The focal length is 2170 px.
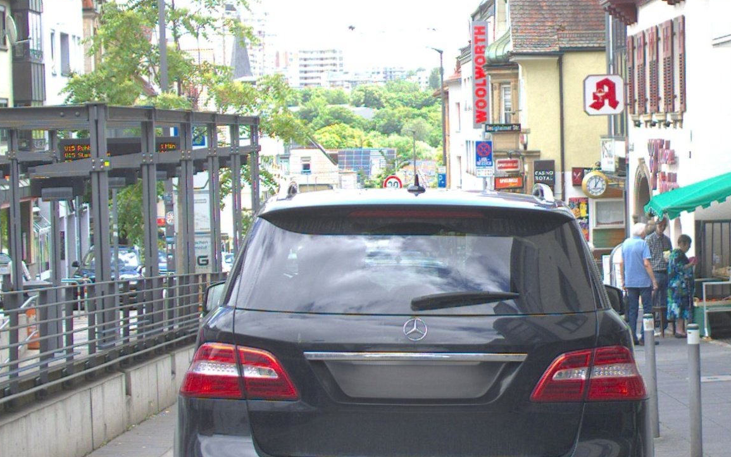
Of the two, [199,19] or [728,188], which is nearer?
[728,188]

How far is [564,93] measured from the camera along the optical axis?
6946 centimetres

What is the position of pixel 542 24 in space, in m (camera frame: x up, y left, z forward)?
(6.54, -5.72, 69.90)

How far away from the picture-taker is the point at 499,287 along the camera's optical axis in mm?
8152

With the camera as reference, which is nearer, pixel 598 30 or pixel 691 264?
pixel 691 264

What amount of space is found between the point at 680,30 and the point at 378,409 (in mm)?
30640

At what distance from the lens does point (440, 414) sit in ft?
26.7

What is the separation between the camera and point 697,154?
3564 cm

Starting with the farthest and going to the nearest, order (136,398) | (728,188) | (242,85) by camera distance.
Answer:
1. (242,85)
2. (728,188)
3. (136,398)

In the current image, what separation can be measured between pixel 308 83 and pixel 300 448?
1203 inches

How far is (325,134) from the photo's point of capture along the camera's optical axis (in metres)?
34.9

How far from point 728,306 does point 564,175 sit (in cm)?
3744

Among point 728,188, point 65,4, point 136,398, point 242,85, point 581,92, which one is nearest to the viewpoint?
point 136,398

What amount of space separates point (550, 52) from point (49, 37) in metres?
15.8

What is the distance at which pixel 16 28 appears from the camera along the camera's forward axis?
211 feet

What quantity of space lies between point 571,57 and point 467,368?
61677mm

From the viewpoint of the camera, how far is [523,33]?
77.3 meters

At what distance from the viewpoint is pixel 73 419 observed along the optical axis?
46.0ft

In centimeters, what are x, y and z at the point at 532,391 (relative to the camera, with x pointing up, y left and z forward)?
(-60, -62, 798)

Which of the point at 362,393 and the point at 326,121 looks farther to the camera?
the point at 326,121

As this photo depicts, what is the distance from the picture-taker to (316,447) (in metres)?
8.00

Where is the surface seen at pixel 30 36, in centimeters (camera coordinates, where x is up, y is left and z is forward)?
(562, 985, 6444)

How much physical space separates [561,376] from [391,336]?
25.4 inches
